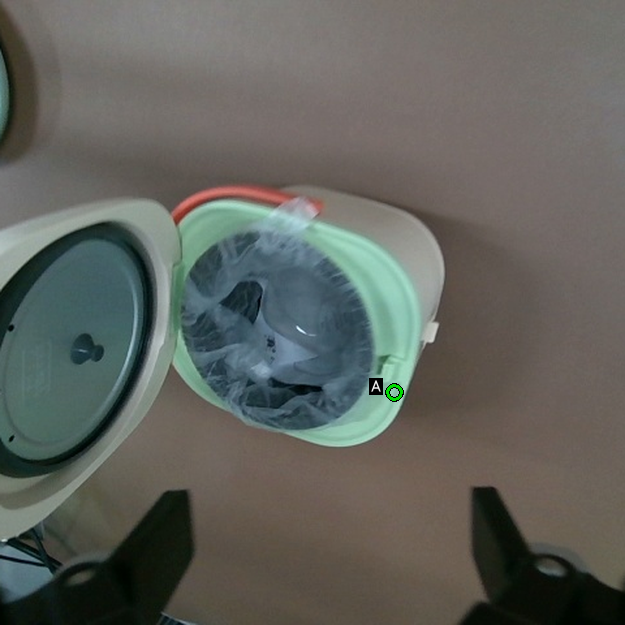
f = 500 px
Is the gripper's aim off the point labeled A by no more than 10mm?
No
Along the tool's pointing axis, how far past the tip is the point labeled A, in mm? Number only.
169
